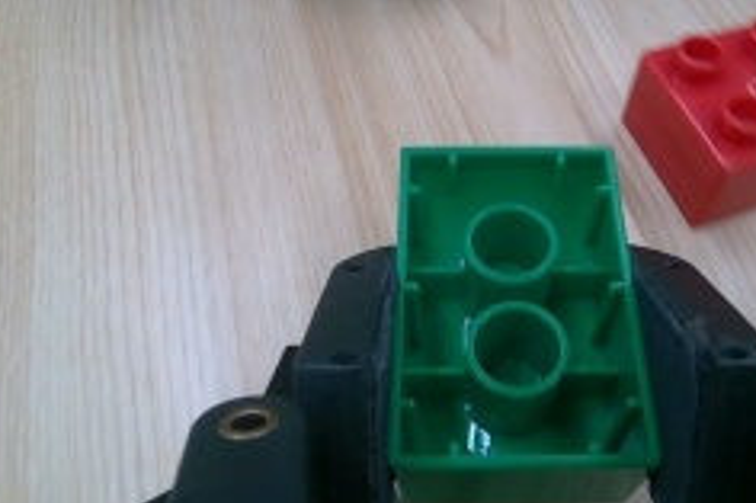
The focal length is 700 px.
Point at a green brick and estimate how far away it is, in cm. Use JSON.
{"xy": [523, 225], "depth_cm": 9.1}
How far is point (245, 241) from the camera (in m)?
0.134
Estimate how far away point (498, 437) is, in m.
0.084
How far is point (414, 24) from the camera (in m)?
0.168
